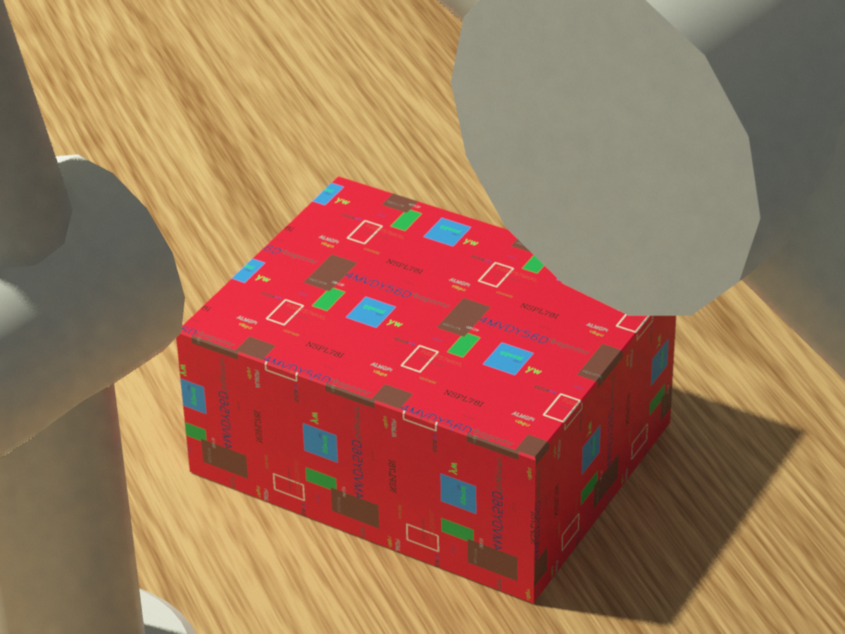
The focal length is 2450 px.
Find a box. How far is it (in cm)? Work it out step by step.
Pixel: (423, 387)
Endpoints: (211, 298), (639, 462)
Span in the image = sqrt((639 - 211)**2 + (462 - 298)**2) = 458 px
True span ~ 18.8 cm
Distance from the camera = focal length * true span / span in the image = 2450 * 18.8 / 458 = 100.6 cm
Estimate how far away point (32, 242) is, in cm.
74.6
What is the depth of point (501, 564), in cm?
94.3
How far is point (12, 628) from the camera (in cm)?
83.0
